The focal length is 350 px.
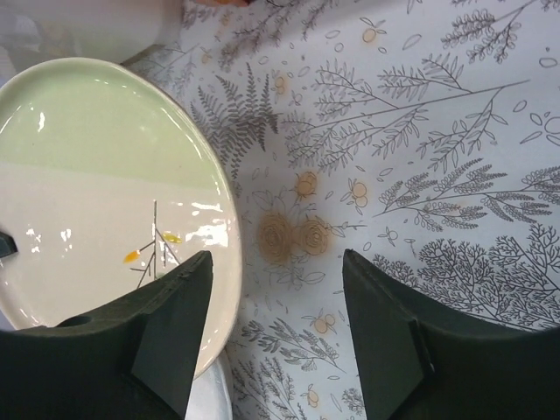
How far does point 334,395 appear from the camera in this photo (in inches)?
9.97

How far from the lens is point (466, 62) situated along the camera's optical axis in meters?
0.178

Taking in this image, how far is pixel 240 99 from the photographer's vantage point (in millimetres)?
299

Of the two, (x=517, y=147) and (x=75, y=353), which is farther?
(x=517, y=147)

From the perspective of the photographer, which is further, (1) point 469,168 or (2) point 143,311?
(1) point 469,168

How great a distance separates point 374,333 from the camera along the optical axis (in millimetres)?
99

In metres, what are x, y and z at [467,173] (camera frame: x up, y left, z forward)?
(0.021, -0.100, 0.182)

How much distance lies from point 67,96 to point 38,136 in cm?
3.7

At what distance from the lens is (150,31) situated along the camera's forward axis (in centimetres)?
33.6

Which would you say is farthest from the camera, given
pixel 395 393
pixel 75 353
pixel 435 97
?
pixel 435 97

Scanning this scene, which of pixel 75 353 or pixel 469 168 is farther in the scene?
pixel 469 168

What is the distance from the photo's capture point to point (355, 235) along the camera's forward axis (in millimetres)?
232

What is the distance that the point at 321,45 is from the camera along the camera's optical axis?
23.9 cm

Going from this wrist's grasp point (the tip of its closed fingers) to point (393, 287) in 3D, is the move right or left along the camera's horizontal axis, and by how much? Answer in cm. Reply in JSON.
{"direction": "right", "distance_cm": 3.4}

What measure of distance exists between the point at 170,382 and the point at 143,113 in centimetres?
14.3

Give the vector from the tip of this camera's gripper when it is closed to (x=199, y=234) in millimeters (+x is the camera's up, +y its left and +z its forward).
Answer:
(8, 43, 40)

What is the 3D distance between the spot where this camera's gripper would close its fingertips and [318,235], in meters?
0.107

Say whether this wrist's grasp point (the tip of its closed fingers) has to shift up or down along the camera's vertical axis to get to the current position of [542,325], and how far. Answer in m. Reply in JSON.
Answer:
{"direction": "down", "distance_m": 0.035}

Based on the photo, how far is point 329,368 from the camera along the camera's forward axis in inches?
10.05

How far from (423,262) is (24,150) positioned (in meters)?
0.260

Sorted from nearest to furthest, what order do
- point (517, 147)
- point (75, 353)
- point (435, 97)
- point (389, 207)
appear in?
point (75, 353)
point (517, 147)
point (435, 97)
point (389, 207)

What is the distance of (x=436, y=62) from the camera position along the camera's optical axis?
0.189 m

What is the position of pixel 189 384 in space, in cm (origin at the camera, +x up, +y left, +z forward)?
(-5.6, 3.0, 11.3)

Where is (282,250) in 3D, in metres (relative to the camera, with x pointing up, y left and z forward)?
(-0.030, -0.001, 0.279)

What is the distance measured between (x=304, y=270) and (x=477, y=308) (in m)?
0.120

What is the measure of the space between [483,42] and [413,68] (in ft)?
0.119

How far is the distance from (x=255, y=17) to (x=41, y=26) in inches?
6.97
